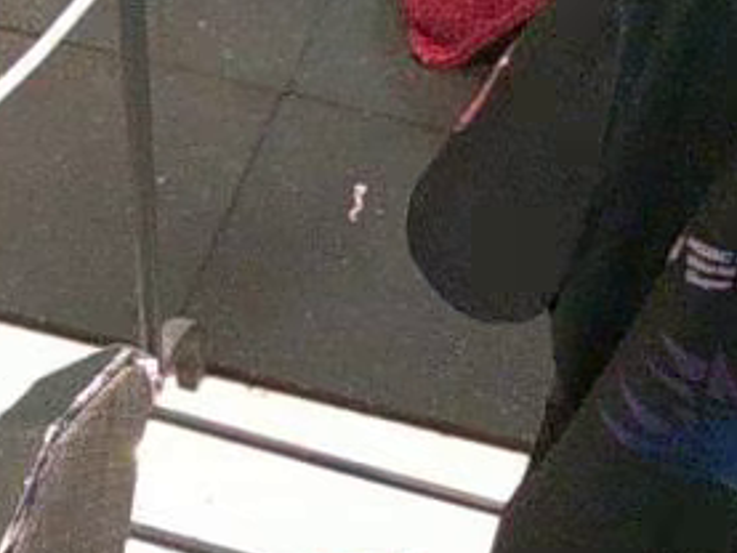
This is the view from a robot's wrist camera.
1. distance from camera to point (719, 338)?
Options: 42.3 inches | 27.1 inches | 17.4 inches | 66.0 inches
17.4 inches
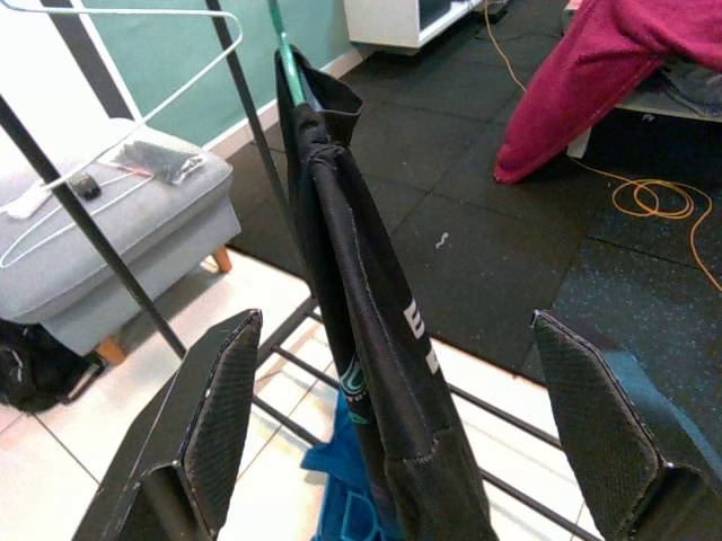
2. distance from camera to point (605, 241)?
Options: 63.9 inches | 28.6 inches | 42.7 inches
42.7 inches
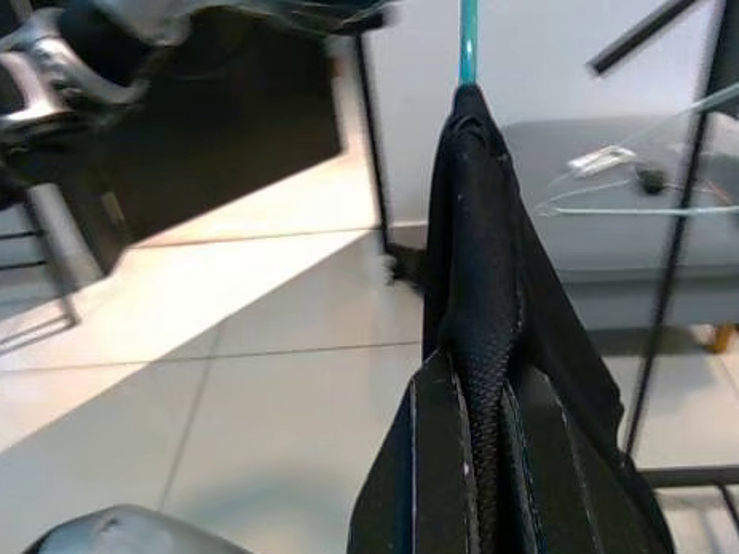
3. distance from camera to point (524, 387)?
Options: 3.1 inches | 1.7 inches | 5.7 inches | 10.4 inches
3.1 inches
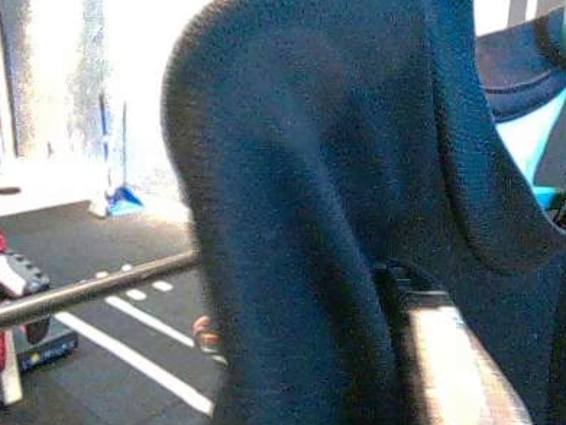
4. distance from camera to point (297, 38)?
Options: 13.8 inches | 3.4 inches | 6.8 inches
3.4 inches
